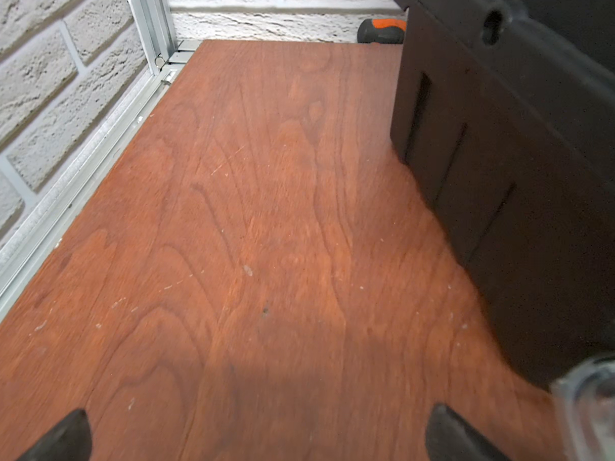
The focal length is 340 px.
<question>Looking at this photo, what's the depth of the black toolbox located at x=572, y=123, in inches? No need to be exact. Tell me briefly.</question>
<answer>Estimated at 4 inches.</answer>
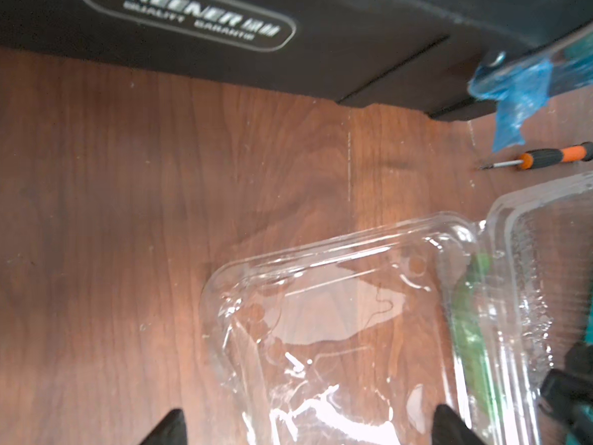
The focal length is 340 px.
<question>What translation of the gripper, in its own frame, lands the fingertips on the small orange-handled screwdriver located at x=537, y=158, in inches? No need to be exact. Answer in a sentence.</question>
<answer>It's 7 inches to the right, 0 inches up and 7 inches forward.</answer>
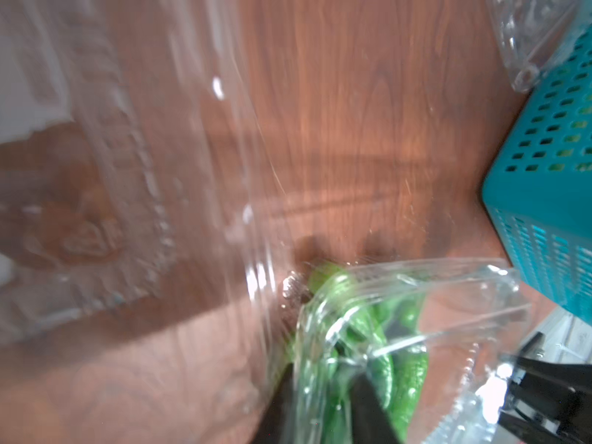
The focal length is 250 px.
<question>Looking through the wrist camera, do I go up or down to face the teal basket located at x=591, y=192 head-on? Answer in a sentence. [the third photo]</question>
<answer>That's a move up.</answer>
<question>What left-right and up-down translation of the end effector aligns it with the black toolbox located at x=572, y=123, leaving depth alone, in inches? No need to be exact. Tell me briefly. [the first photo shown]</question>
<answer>About 3 inches to the right and 3 inches up.</answer>
